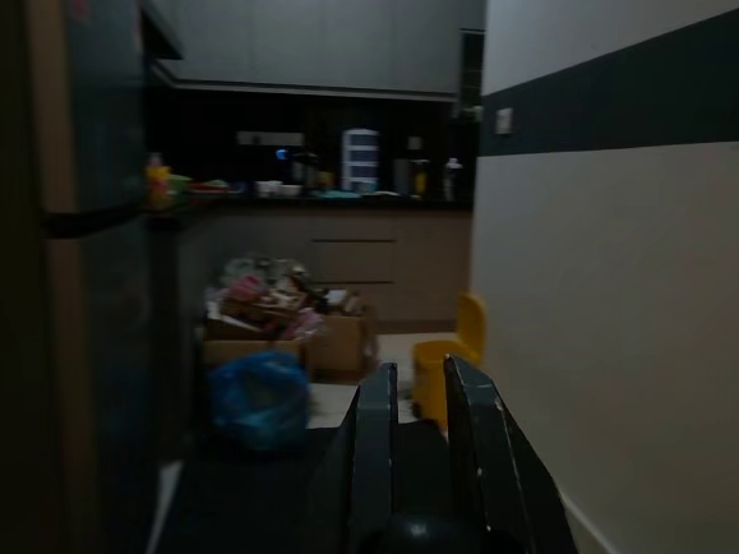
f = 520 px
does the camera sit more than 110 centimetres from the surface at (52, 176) no
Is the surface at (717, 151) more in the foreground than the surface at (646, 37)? yes
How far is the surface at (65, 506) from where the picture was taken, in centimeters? 89.6 centimetres
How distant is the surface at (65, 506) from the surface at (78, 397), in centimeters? 20.2 centimetres
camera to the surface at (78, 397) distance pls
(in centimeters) 86.2 centimetres
